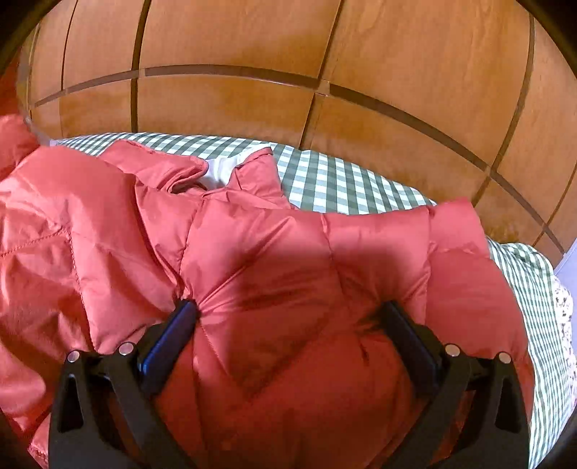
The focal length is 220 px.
**Question:** Depth of the spot at (337, 57) from the viewer? (in millimeters) Answer in a sentence.
**Answer:** The camera is separated from the spot at (337, 57) by 258 mm.

**Question:** I wonder if the spot at (229, 69) is further away from the camera than the spot at (315, 339).
**Answer:** Yes

**Question:** How far back from the lens is the spot at (431, 104)? (in millimeters) Answer in a sentence.
**Answer:** The distance between the lens and the spot at (431, 104) is 272 mm.

**Question:** I'd like to know the distance between the spot at (243, 360) and the spot at (229, 69). (in millimeters) Answer in a sentence.
**Answer:** The direct distance between the spot at (243, 360) and the spot at (229, 69) works out to 410 mm.

**Question:** The spot at (243, 360) — depth? (in millimeters) Tell me briefly.
**Answer:** The depth at the spot at (243, 360) is 90 mm.

